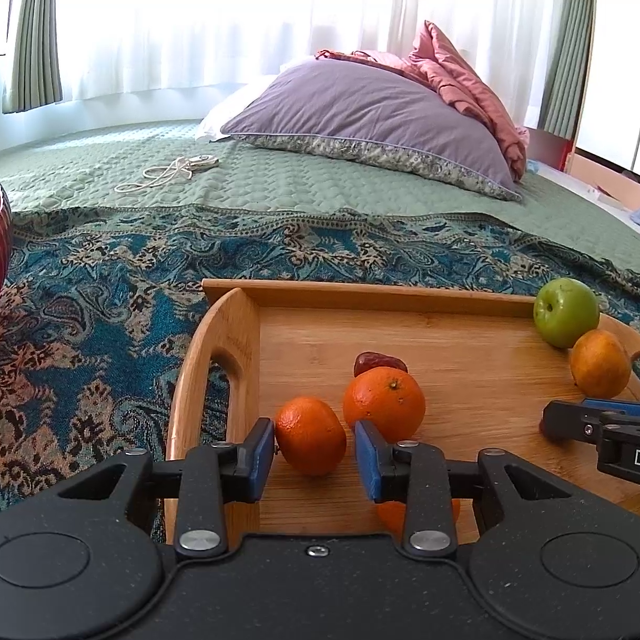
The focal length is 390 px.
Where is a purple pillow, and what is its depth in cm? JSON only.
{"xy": [372, 121], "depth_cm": 74.8}
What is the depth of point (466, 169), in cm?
72.1
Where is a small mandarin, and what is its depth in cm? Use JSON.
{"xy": [310, 435], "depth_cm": 14.9}
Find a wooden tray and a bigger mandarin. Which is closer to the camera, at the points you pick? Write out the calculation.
Wooden tray: pixel (225, 337), depth ~ 21.6 cm
Bigger mandarin: pixel (384, 403), depth ~ 17.6 cm
Comparison: 17.6 < 21.6
Answer: bigger mandarin
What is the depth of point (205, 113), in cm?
131.2
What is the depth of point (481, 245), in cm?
45.8
